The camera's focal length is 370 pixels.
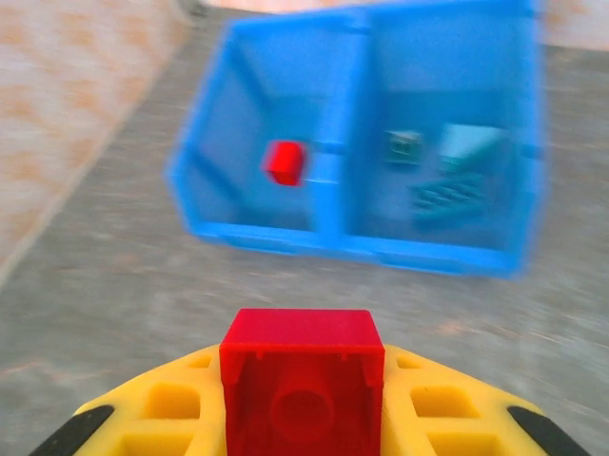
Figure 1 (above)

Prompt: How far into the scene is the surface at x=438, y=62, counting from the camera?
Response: 39.5cm

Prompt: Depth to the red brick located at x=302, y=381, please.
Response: 7.0cm

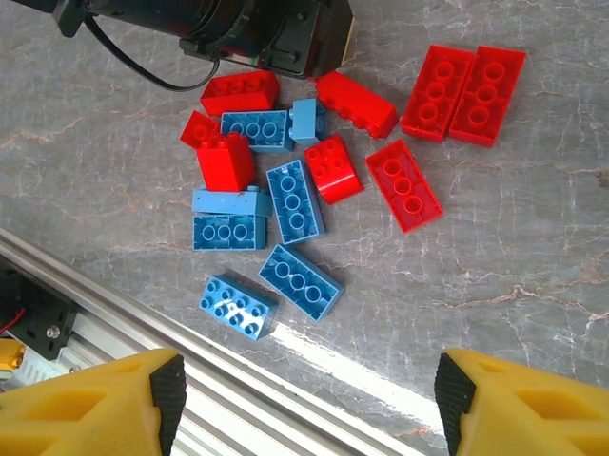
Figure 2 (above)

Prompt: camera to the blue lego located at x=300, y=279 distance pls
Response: 30.4cm

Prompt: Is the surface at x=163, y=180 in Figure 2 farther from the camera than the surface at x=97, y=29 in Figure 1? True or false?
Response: False

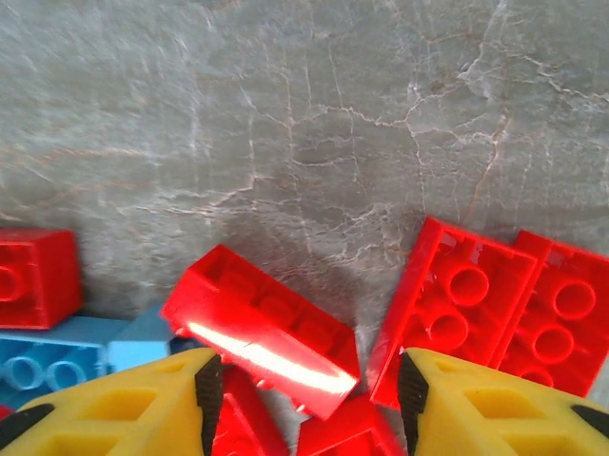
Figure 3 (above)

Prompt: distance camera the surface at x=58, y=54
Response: 13.3cm

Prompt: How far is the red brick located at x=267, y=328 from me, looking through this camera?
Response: 11.4cm

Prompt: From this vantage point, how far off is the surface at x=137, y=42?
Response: 13.1cm

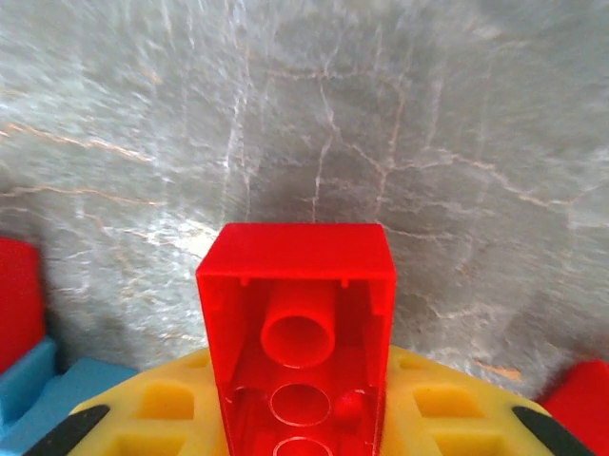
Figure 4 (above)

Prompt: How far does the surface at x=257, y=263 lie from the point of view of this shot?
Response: 6.2cm

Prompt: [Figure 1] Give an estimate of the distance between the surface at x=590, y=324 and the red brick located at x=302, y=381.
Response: 32.6cm

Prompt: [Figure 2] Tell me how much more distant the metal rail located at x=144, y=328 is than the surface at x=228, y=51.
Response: 14.7cm

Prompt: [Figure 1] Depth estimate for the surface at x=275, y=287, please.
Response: 38.9cm

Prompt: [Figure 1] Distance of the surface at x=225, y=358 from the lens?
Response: 7.0cm

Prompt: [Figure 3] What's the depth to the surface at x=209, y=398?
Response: 8.5cm

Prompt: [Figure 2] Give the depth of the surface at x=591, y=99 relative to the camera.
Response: 25.5cm

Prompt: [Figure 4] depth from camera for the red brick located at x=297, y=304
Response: 6.5cm

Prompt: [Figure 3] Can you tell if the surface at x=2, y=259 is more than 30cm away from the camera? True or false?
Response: False

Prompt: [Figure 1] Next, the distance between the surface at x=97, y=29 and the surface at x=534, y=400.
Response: 72.9cm

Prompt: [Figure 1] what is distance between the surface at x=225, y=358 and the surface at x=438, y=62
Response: 41.1cm

